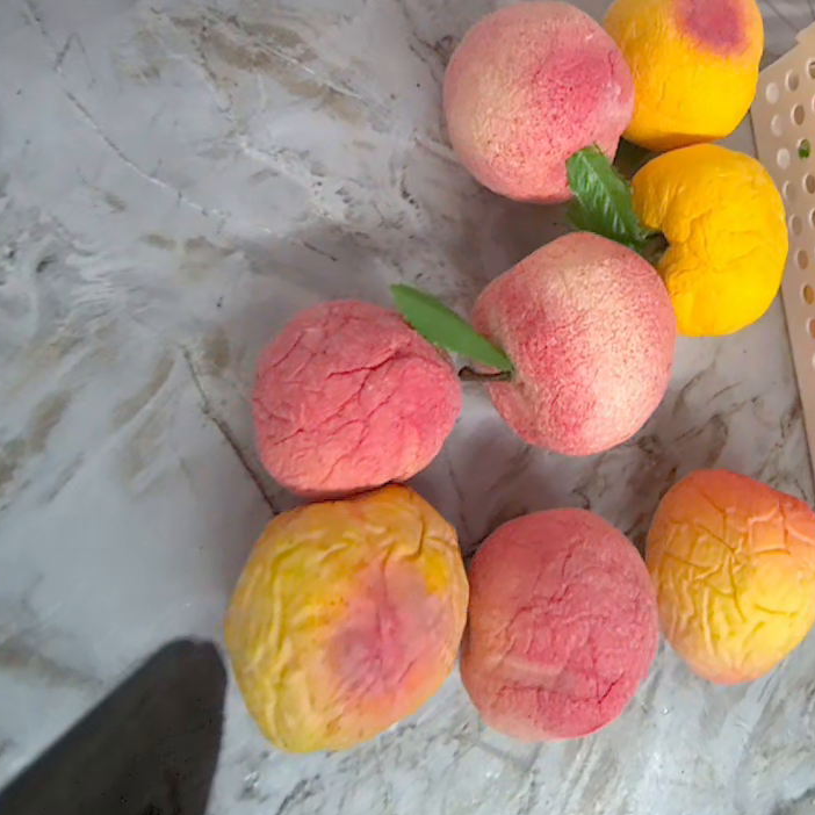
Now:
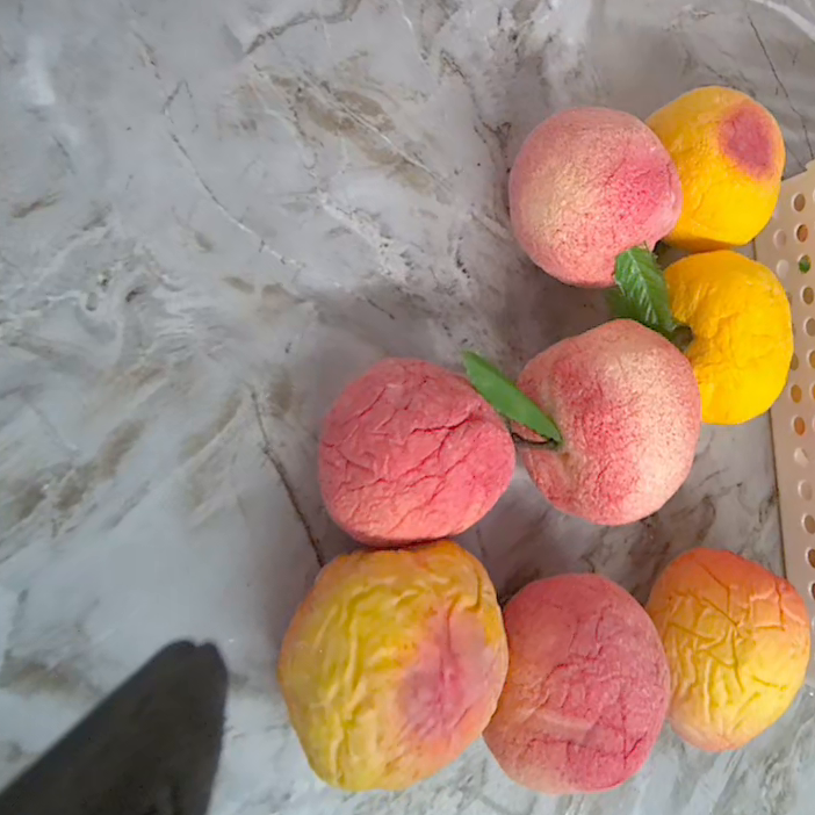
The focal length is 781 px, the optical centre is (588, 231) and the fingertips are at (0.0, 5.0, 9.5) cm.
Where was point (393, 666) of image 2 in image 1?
[320, 624]
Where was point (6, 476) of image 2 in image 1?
out of view
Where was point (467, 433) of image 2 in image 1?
[390, 372]
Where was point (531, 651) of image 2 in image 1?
[495, 595]
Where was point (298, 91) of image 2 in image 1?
[204, 30]
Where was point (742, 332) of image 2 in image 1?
[718, 231]
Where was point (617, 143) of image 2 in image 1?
[543, 35]
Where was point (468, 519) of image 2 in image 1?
[409, 463]
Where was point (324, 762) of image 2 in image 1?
[265, 724]
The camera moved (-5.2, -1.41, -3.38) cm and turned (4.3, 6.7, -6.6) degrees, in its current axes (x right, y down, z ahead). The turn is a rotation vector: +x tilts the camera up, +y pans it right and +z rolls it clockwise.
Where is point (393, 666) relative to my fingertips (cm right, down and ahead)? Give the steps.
In image 1: (320, 624)
Lens distortion: small
With the camera's turn undone = (320, 624) rotated by (-4.3, -6.7, 6.6) degrees = (147, 682)
Parallax in x = 147 - 393 = -246 px
Pixels from centre = 147 - 588 = -441 px
Depth = (focal length * move right - pixels from centre * move ahead) / parallax = (781 * (-5.2) - (-441) * (-3.38)) / (-246) = (-4061.2 - 1490.58) / (-246) = -5551.78 / (-246) = 22.6 cm
Right of the camera ~ -5.6 cm
Down from the camera ~ 11.7 cm
From the fingertips = (right, down, depth) - fingertips = (-5.6, 11.7, 22.6) - (0.0, 5.0, 9.5) = (-5.6, 6.7, 13.1) cm
Between the fingers? no
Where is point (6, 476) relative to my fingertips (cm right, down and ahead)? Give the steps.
In image 1: out of view, so can't triangulate
Estimated depth ~ 23.7 cm
Right of the camera ~ -17.7 cm
Down from the camera ~ 6.9 cm
From the fingertips = (right, down, depth) - fingertips = (-17.7, 6.9, 23.7) - (0.0, 5.0, 9.5) = (-17.7, 1.9, 14.2) cm
Between the fingers? no
